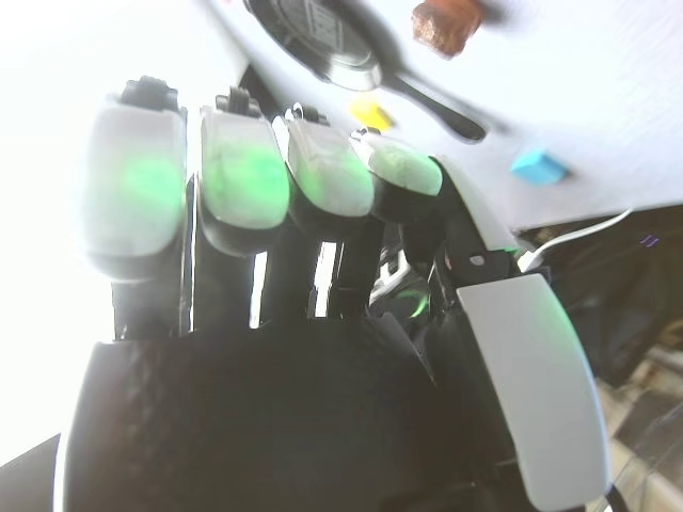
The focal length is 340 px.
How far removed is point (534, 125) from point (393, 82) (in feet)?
0.516

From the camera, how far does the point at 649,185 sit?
33.3cm

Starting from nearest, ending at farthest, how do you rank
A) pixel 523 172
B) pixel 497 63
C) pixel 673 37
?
pixel 673 37 < pixel 497 63 < pixel 523 172

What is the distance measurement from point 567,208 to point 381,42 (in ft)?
1.155

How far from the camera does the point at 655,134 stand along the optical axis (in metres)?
0.263

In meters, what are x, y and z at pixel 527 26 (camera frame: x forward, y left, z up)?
(0.228, -0.130, 0.175)

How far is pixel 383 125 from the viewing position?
530 millimetres

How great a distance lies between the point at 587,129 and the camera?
302 millimetres

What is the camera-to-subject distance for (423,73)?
34.8cm

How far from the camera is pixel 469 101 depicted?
0.356 m

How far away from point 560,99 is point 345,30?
215 mm

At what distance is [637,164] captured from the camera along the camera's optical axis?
31.3 centimetres

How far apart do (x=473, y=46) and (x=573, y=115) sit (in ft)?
0.363

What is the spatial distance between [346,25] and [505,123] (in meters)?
0.193

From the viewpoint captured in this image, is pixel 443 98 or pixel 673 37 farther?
pixel 443 98

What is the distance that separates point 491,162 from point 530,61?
8.63 inches

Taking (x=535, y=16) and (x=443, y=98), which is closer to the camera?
(x=535, y=16)

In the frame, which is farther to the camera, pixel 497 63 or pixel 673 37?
pixel 497 63

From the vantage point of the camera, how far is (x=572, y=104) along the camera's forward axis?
28.0 centimetres

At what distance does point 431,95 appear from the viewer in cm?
38.2

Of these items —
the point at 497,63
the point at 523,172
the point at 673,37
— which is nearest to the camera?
the point at 673,37

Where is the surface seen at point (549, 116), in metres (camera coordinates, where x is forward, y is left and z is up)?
(0.312, -0.194, 0.149)

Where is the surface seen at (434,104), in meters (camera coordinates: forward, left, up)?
(0.377, -0.103, 0.192)
